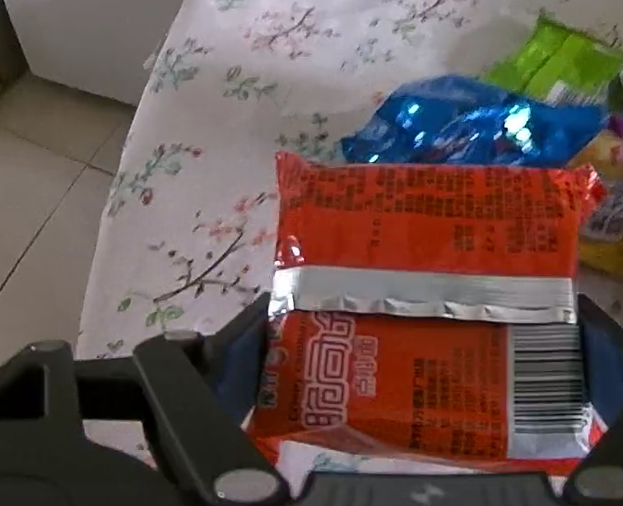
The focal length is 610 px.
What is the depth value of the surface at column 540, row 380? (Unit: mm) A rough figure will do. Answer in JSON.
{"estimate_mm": 113}

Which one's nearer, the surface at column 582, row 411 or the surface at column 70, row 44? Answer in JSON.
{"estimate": "surface at column 582, row 411"}

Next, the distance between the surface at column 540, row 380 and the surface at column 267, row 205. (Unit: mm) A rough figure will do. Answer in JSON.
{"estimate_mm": 171}

